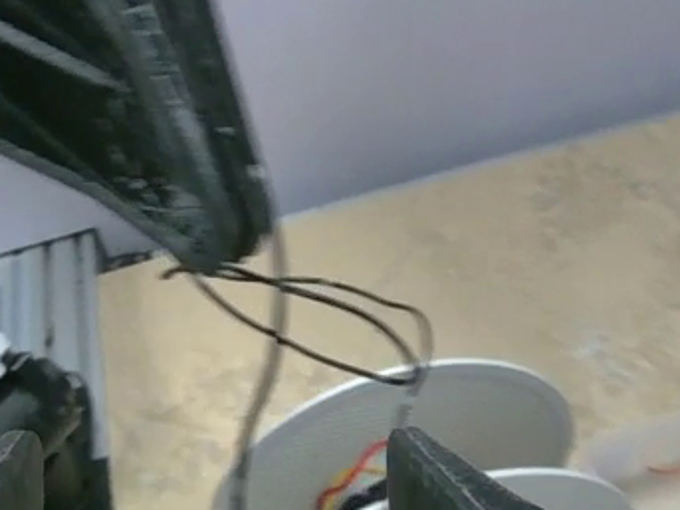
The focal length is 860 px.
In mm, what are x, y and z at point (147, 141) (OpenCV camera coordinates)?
(-32, -19, 144)

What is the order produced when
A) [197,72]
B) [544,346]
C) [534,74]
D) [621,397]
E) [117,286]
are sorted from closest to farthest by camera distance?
[197,72], [621,397], [544,346], [117,286], [534,74]

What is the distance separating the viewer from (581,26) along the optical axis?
795 millimetres

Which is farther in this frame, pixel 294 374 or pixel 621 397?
pixel 294 374

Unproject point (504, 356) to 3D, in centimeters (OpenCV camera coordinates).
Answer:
(11.6, 7.5, 64.0)

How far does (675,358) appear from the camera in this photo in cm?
62.2

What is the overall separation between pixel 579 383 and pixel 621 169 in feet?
0.766

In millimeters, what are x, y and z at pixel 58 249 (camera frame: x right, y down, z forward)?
(-266, -6, 791)

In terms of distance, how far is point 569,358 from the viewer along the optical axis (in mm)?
634

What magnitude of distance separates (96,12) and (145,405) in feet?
1.799

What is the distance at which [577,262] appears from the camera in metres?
0.700

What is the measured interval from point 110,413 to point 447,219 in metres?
0.326

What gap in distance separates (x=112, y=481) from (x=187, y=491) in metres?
0.060

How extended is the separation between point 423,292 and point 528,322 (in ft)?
0.279

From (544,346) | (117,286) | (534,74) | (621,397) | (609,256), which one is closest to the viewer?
(621,397)

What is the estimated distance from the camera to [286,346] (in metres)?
0.667

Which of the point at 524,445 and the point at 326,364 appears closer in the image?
the point at 524,445

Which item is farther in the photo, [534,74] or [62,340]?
[534,74]

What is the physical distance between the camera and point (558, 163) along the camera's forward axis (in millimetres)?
790

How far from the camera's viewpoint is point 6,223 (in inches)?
30.58

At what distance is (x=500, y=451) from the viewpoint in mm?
437

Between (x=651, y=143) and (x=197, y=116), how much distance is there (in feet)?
2.328

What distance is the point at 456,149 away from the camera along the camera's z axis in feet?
2.776
